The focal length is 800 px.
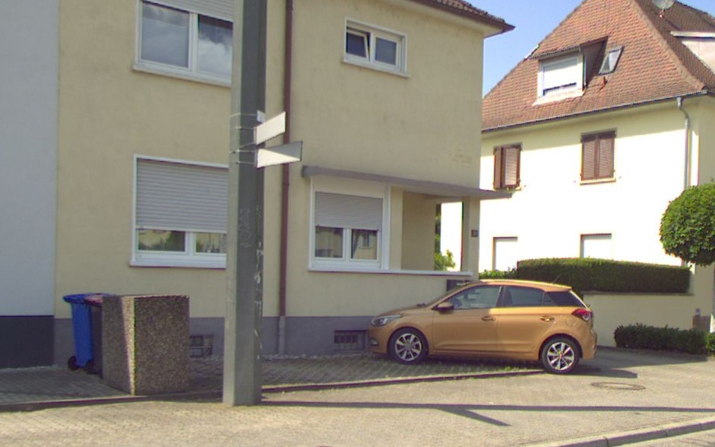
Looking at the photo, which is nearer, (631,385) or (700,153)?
(631,385)

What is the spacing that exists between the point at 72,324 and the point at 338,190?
17.7 feet

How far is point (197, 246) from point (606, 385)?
273 inches

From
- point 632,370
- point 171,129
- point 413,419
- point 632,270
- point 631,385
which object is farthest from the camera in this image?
point 632,270

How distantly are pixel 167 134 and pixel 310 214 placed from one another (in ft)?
9.51

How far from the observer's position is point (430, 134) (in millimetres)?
16262

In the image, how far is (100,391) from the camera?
9.26m

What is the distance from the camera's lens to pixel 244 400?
356 inches

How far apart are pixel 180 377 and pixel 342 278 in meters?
5.68

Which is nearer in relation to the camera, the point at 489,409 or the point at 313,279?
the point at 489,409

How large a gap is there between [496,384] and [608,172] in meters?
14.8

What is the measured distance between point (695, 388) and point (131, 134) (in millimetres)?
9342

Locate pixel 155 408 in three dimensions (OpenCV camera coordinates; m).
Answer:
(-2.20, 1.94, 8.72)

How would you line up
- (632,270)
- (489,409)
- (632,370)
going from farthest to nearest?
1. (632,270)
2. (632,370)
3. (489,409)

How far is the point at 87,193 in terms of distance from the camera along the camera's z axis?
12.1 meters

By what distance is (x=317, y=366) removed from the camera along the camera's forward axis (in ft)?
40.4

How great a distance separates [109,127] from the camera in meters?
12.4

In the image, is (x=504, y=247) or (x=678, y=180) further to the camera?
(x=504, y=247)

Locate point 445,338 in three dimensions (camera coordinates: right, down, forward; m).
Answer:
(1.49, 1.88, 13.44)

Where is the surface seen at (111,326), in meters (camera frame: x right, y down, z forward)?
(-3.03, 1.23, 10.00)

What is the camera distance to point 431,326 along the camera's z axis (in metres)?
13.5

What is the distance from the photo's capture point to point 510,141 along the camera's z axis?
28.0 metres

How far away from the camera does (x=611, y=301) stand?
1962cm
